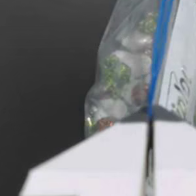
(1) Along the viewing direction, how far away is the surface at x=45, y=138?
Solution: roughly 290 mm
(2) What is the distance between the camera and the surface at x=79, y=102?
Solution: roughly 308 mm
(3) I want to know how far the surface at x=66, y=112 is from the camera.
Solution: roughly 303 mm
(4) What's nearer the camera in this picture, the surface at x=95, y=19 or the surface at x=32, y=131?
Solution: the surface at x=32, y=131
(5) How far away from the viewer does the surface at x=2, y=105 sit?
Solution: roughly 308 mm
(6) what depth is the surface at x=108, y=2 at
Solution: roughly 376 mm
